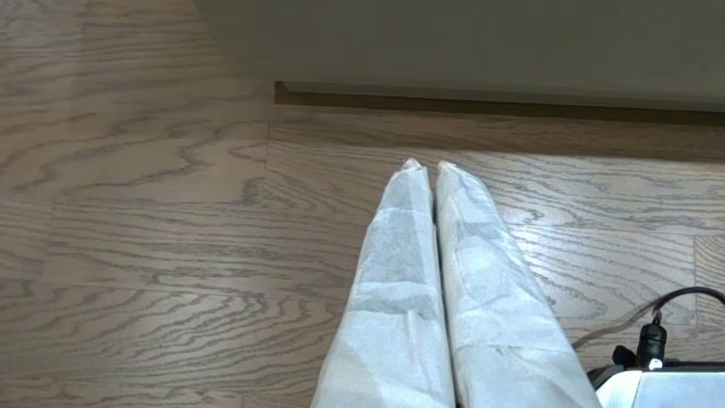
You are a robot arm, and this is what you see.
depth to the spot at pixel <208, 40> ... 38.5 in
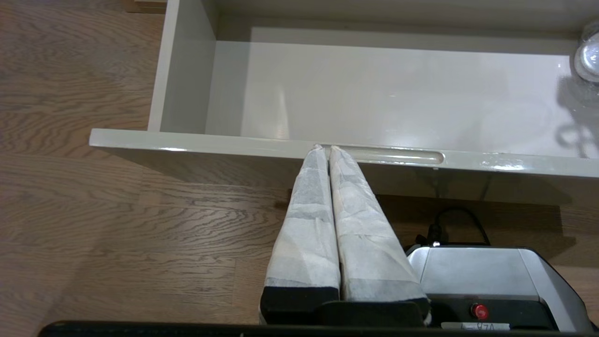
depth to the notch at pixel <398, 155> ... 11.8 in
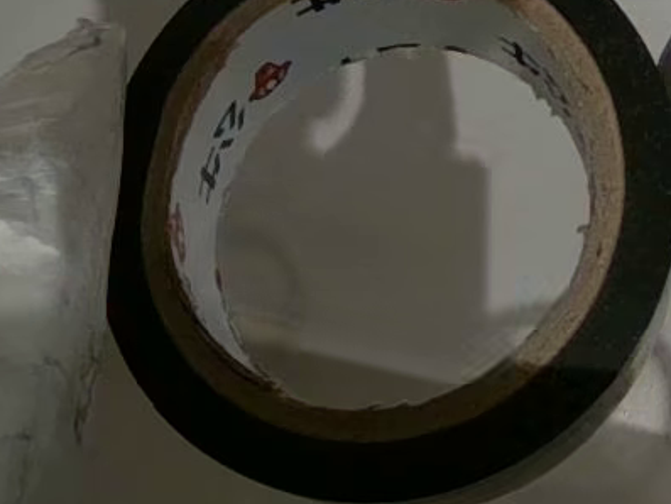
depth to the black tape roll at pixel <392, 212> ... 11.8 in
